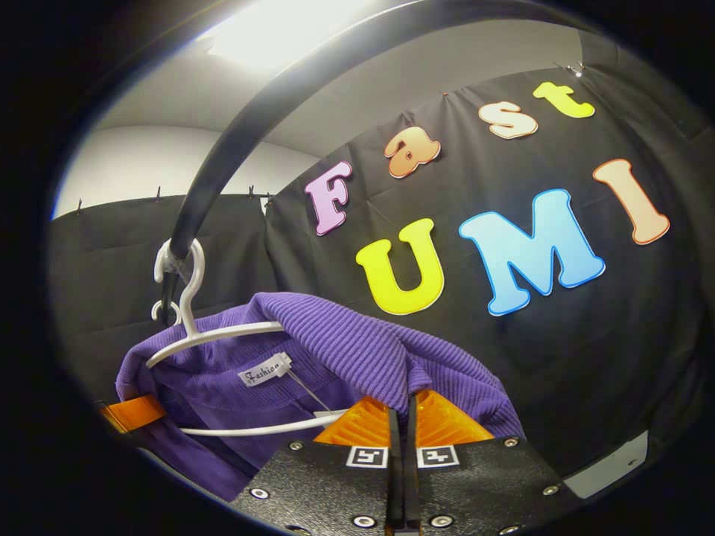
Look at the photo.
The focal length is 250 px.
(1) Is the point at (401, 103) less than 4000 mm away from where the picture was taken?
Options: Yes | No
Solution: Yes
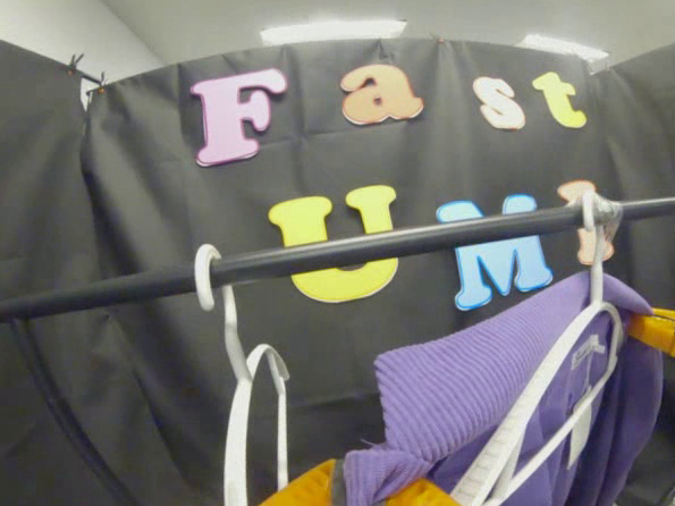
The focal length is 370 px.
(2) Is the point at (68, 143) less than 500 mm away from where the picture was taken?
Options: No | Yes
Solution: No
